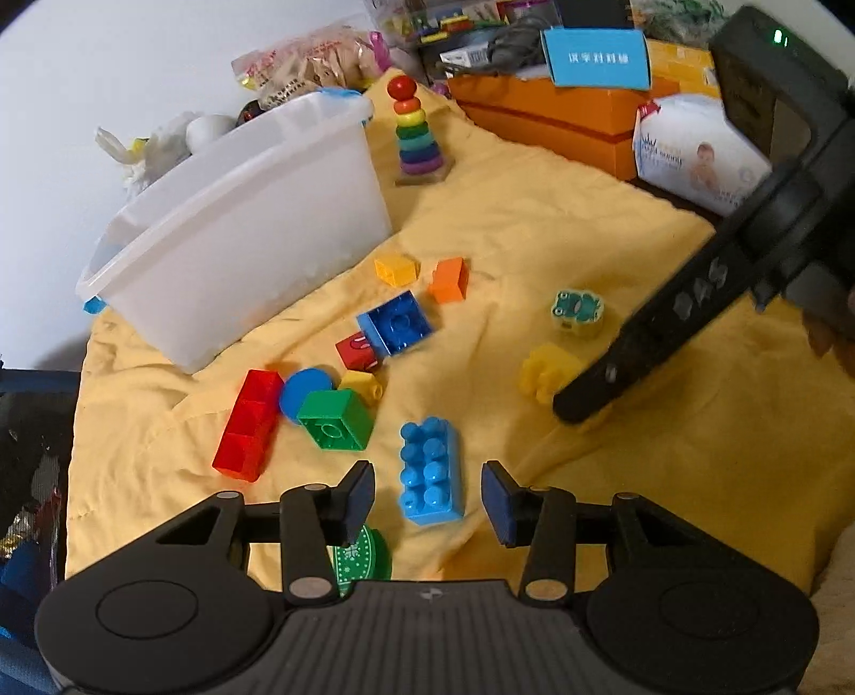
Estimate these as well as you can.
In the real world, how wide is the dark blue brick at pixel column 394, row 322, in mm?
About 39 mm across.
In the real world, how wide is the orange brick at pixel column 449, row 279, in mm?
About 23 mm across.
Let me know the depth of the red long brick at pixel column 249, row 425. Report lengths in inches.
About 8.9 in.
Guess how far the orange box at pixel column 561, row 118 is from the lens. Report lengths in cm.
33.1 cm from the camera.
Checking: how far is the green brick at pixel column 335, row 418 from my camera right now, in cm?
Its depth is about 20.2 cm.
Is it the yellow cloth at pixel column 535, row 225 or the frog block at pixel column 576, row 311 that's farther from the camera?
The yellow cloth is further.
